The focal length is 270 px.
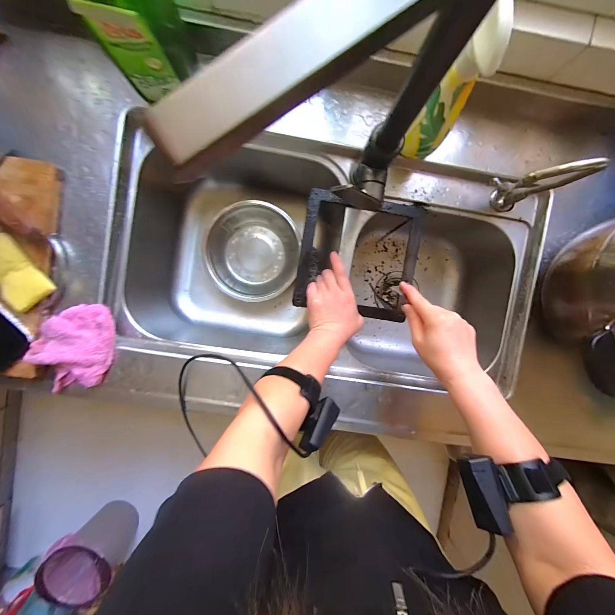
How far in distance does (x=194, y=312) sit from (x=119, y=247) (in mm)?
202

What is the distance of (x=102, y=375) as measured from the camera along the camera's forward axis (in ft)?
1.420

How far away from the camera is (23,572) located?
3.362ft

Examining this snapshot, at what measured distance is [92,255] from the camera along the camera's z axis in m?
0.432

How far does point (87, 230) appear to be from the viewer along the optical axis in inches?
16.88

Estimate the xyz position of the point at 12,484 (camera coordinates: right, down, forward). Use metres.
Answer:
(-1.230, 0.738, 1.115)

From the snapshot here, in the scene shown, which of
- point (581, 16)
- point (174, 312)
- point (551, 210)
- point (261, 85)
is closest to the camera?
point (261, 85)

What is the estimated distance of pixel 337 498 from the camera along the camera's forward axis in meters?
0.369

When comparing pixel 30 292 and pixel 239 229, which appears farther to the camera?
pixel 239 229

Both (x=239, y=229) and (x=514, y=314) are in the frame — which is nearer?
(x=514, y=314)

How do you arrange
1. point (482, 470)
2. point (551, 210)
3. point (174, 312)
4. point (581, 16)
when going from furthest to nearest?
point (174, 312) → point (551, 210) → point (581, 16) → point (482, 470)

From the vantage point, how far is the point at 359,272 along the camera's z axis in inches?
25.12

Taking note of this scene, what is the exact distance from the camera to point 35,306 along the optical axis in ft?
1.325

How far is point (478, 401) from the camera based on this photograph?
1.062 feet

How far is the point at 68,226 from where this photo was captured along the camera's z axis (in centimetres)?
42.5

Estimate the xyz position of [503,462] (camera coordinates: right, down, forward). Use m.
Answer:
(0.216, 0.170, 0.294)

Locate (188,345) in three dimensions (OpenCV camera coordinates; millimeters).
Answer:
(-214, 68, 479)

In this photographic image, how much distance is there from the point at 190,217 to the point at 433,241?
0.563 metres

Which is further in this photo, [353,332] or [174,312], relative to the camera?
[174,312]

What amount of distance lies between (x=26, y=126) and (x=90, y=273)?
0.771 ft

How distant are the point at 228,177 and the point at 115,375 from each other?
0.443 meters

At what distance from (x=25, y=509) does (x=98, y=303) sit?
145.5 cm

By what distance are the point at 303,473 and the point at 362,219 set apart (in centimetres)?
43.7
